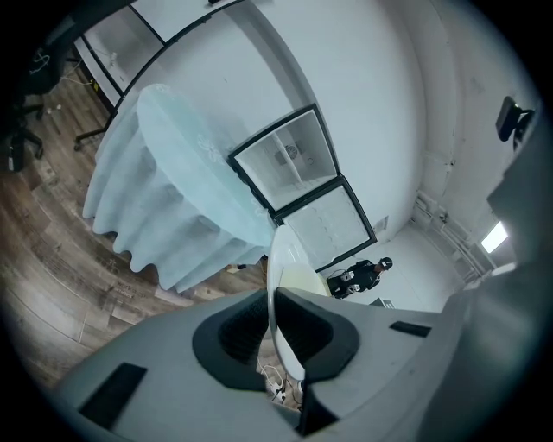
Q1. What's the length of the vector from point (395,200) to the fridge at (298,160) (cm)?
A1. 183 centimetres.

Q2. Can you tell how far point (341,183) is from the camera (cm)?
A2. 63 centimetres.

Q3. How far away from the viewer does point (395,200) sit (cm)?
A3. 157 centimetres.

